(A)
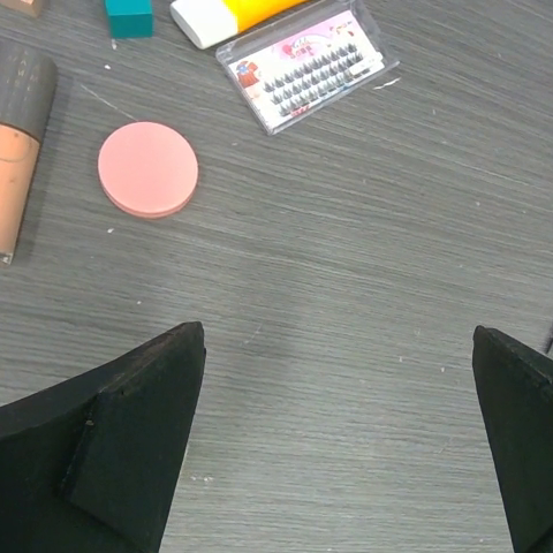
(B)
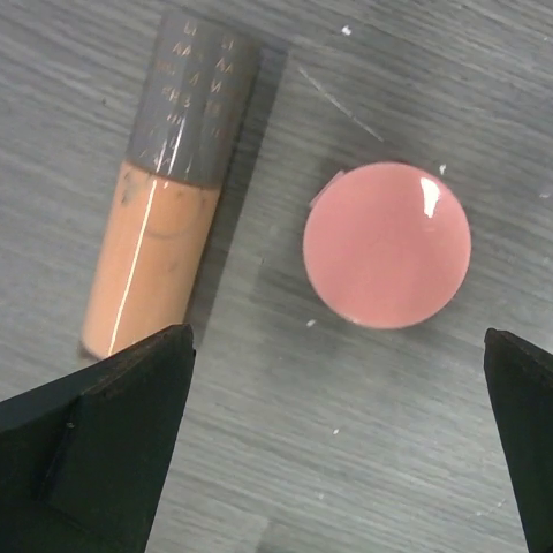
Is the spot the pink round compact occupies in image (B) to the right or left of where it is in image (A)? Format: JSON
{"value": "right"}
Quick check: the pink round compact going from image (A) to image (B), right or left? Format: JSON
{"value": "right"}
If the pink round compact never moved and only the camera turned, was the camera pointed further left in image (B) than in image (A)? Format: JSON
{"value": "yes"}
